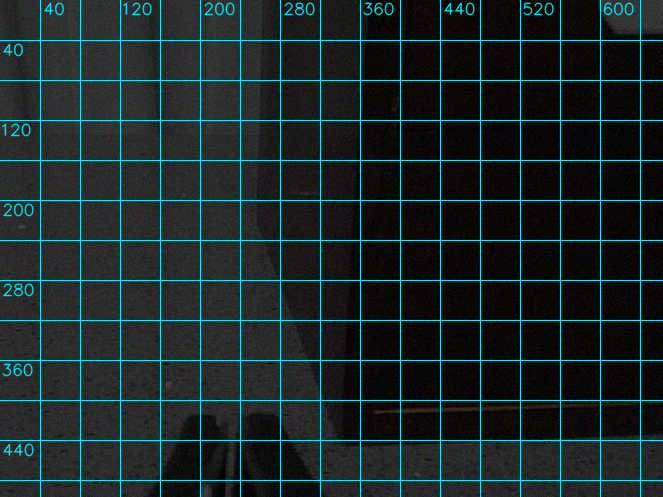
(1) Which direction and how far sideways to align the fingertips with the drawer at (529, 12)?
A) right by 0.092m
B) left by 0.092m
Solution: A
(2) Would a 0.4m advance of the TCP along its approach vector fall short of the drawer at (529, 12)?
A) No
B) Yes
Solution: A
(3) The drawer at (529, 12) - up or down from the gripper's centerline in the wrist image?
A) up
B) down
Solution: A
